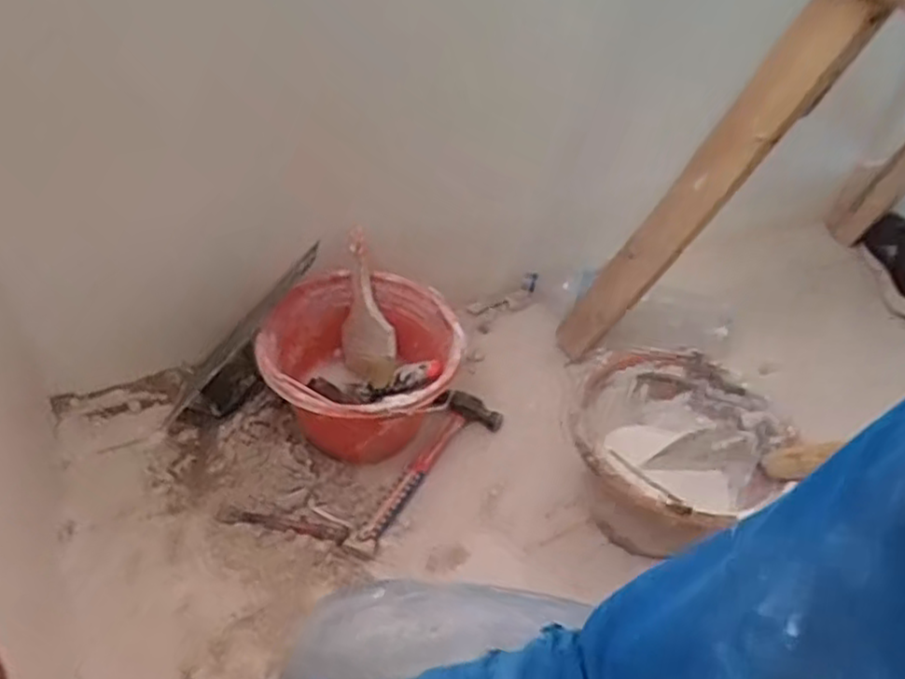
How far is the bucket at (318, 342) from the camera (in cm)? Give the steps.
Endpoints: (434, 289), (320, 450)
Physical span ≈ 25.5 cm
Apparent span = √((434 - 320)² + (450 - 289)²) = 197 px
Focal length ≈ 740 px
Depth = focal length · physical span / apparent span = 740 · 25.5 / 197 = 95.8 cm
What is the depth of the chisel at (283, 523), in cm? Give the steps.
Endpoints: (219, 511), (348, 536)
Physical span ≈ 15.6 cm
Apparent span = √((348 - 219)² + (536 - 511)²) = 131 px
Depth = focal length · physical span / apparent span = 740 · 15.6 / 131 = 88.1 cm
